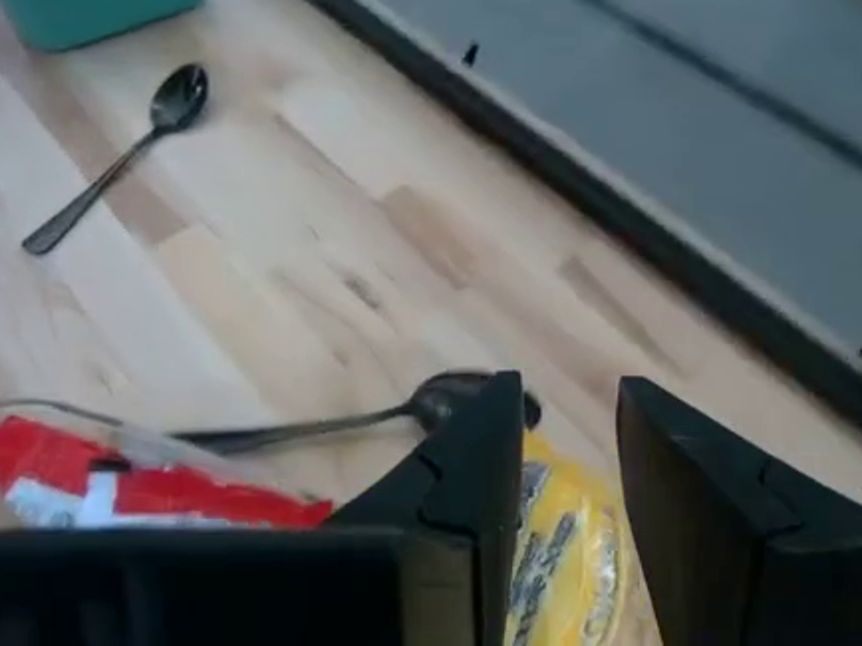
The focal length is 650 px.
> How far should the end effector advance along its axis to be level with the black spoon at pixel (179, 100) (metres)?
0.36
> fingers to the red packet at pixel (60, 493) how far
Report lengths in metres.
0.17
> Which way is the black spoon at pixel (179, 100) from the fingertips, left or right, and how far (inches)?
9 to the left
